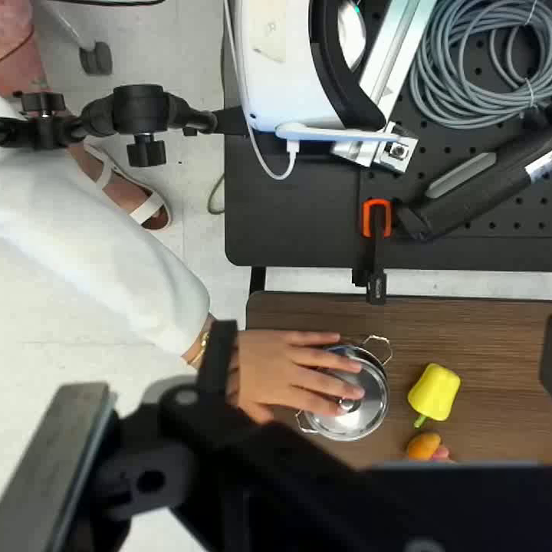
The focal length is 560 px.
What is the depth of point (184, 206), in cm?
138.7
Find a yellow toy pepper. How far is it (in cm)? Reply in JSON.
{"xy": [432, 393], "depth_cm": 64.3}
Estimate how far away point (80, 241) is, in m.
0.468
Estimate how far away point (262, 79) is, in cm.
48.8
